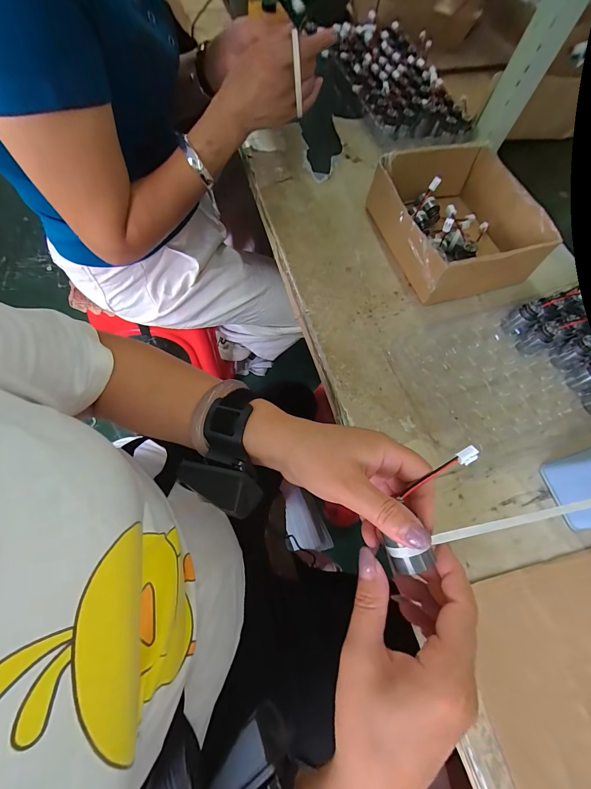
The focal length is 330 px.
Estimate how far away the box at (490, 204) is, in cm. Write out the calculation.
Edges: (418, 148), (498, 290)
Actual span ≈ 22.9 cm
Span in the image = sqrt((498 - 418)^2 + (290 - 148)^2) = 163 px
Distance from the camera = focal length * actual span / span in the image = 330 * 22.9 / 163 = 46.4 cm
